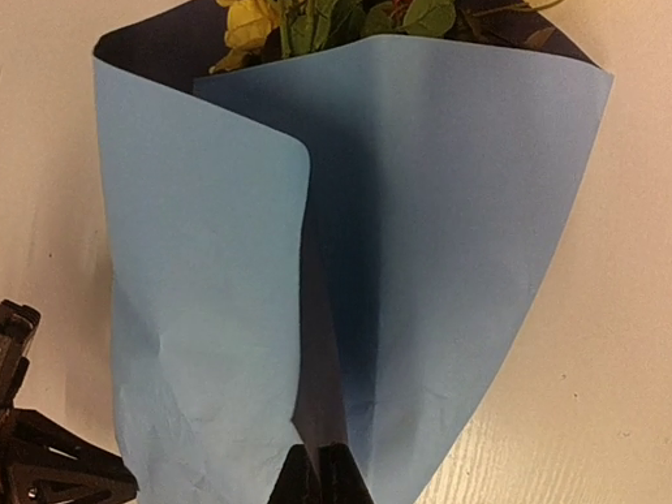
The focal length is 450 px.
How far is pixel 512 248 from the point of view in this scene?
21.3 centimetres

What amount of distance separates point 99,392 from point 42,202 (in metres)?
0.177

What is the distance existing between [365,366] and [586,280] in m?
0.126

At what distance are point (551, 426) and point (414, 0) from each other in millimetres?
234

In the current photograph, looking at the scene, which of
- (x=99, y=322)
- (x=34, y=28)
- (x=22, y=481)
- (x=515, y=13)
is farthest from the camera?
(x=34, y=28)

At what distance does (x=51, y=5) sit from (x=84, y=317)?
35.1 cm

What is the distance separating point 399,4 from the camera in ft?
0.690

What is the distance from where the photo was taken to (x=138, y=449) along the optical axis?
0.230 meters

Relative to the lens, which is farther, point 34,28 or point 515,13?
point 34,28

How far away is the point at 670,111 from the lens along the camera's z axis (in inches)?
7.98

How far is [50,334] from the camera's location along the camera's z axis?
1.069ft

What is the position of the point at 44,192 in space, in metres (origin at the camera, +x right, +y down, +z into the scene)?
(-0.260, -0.052, 0.341)

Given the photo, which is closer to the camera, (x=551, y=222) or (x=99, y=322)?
(x=551, y=222)

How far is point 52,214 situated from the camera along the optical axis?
0.334 meters

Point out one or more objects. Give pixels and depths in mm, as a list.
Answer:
- paper (459,223): 210 mm

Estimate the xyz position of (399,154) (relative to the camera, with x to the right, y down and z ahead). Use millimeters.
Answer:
(29, -44, 200)

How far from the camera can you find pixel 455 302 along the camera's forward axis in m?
0.215

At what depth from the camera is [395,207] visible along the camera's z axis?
206 millimetres
